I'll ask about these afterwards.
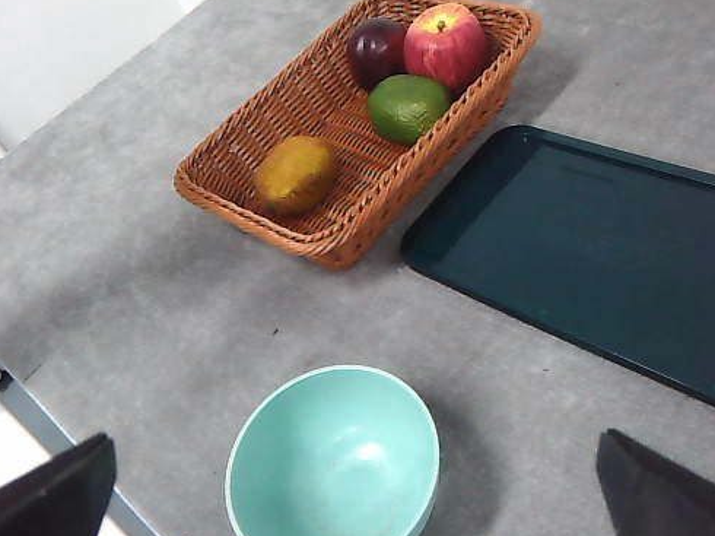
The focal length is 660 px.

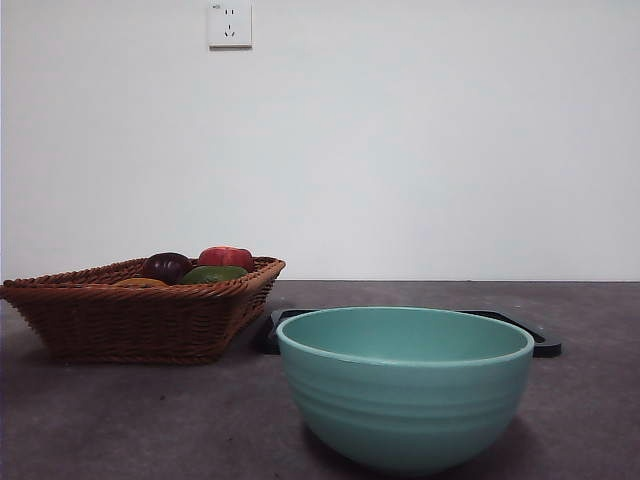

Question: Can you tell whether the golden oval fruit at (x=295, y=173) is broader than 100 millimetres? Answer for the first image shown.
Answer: no

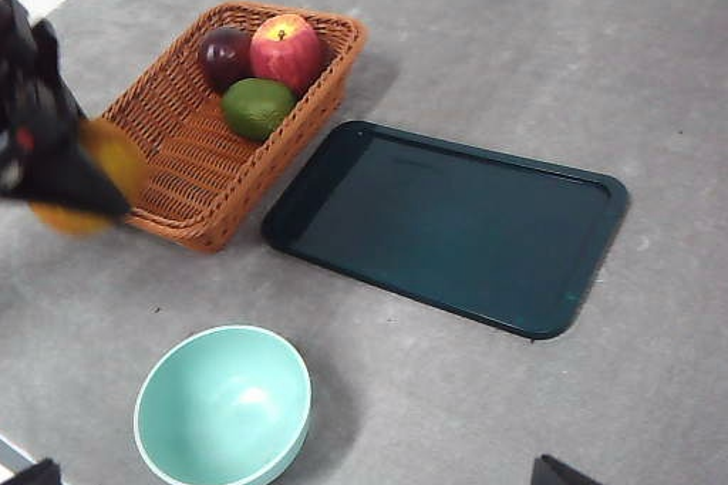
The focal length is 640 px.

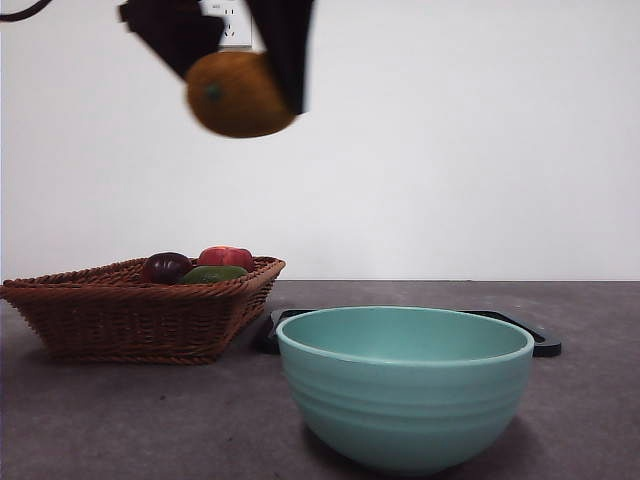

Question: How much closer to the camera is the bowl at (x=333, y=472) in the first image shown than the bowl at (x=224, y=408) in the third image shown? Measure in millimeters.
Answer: 69 millimetres

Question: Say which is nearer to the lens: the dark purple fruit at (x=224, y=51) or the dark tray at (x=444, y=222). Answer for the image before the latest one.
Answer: the dark tray

